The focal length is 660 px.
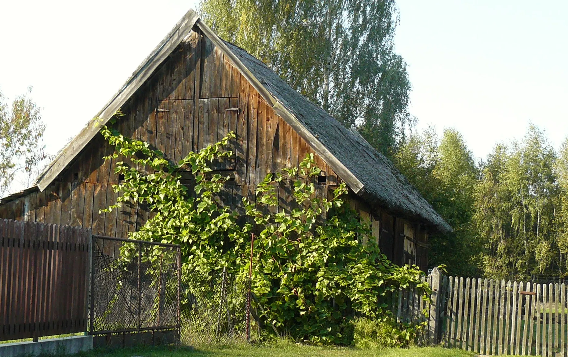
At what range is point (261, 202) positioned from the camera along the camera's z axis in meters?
14.4

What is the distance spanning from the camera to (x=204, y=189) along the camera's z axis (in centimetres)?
1483

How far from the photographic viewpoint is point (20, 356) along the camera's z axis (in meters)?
8.60

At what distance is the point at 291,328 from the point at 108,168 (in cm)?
595

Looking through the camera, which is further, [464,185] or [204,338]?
[464,185]

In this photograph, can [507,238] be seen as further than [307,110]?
Yes

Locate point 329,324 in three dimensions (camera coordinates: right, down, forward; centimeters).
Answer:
(93, 298, 1342)

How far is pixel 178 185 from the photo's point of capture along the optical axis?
584 inches

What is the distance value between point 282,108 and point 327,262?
135 inches

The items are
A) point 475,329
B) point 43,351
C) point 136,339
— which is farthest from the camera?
point 475,329

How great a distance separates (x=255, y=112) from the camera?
48.8 feet

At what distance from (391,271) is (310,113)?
20.3 ft

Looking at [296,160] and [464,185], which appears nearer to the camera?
[296,160]

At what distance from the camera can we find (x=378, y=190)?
14.4 meters

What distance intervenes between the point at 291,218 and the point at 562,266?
3871 centimetres

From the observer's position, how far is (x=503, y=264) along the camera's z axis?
48.0 meters

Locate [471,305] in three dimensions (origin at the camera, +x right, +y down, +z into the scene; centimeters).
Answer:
(370, 251, 1297)

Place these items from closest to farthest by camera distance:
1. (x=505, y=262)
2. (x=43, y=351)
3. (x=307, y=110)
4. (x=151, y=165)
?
(x=43, y=351) < (x=151, y=165) < (x=307, y=110) < (x=505, y=262)

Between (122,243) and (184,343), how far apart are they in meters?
3.36

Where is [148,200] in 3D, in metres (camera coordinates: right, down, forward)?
(-3.12, 0.49, 15.10)

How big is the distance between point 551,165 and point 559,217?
4.36m

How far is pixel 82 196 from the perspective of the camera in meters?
16.0

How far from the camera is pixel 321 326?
13365 mm
